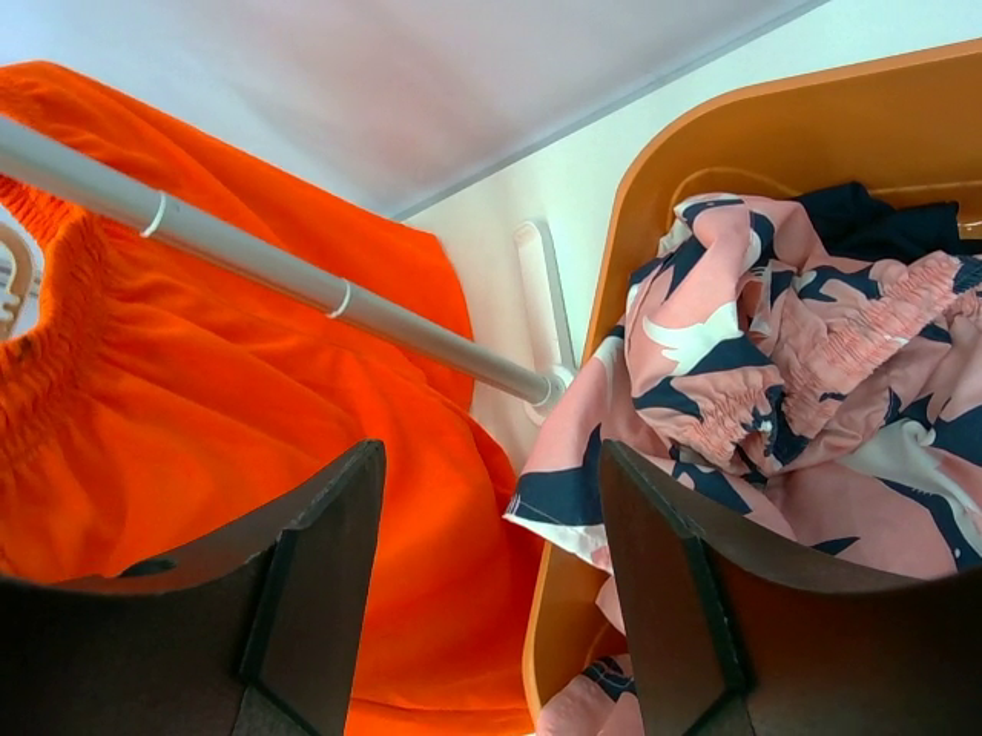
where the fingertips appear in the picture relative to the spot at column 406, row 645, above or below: Above.
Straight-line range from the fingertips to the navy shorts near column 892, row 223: 32.2 cm.
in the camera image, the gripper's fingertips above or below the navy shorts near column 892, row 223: Below.
